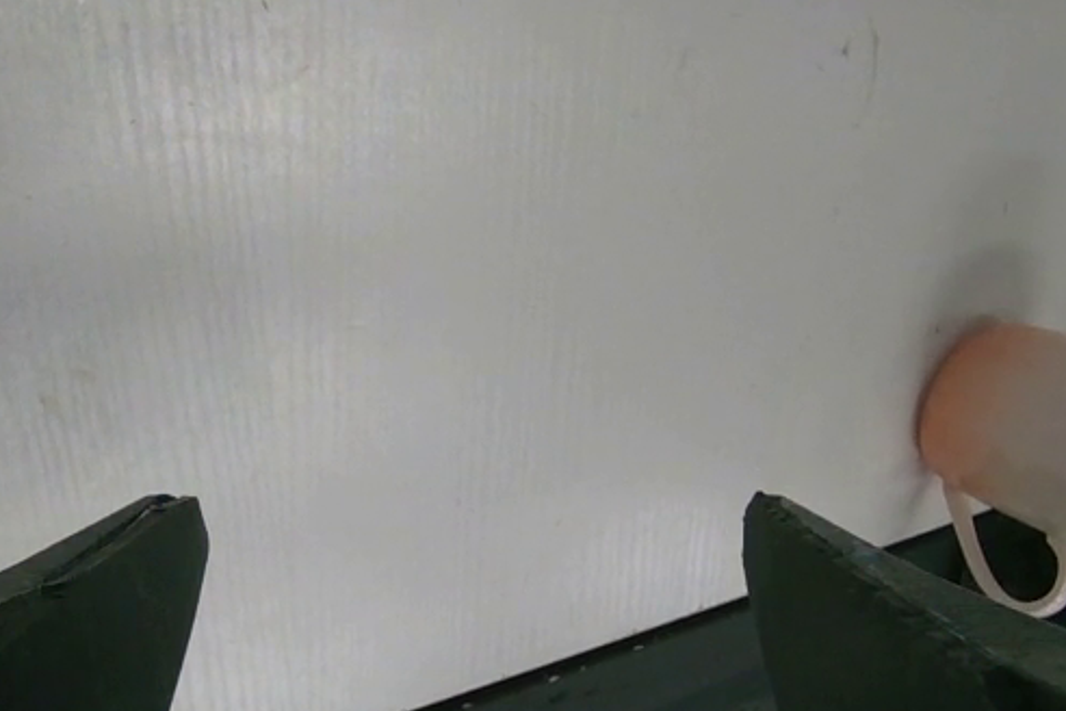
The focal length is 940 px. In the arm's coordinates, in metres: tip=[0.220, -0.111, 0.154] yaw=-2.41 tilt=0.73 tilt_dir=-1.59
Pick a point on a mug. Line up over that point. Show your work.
Mug: at (1064, 447)
Spot straight below the gripper: (220, 321)
Offset right in the picture ≈ 0.325 m
Offset up in the picture ≈ -0.083 m
Picture right, in the arm's axes = (cos(yaw), sin(yaw)) = (cos(-2.41), sin(-2.41)) = (-0.744, -0.668)
Picture up, in the arm's axes = (-sin(yaw), cos(yaw)) = (0.668, -0.744)
Move = offset right · picture right + offset up · picture up = 0.325 · (-0.744, -0.668) + (-0.083) · (0.668, -0.744) = (-0.297, -0.155) m
Target = tip + move = (0.220, -0.111) + (-0.297, -0.155) = (-0.077, -0.266) m
Length of the move = √((-0.297)² + (-0.155)²) = 0.335 m
Lined up to begin with (within 0.02 m)? 0.335 ≥ 0.02, so no
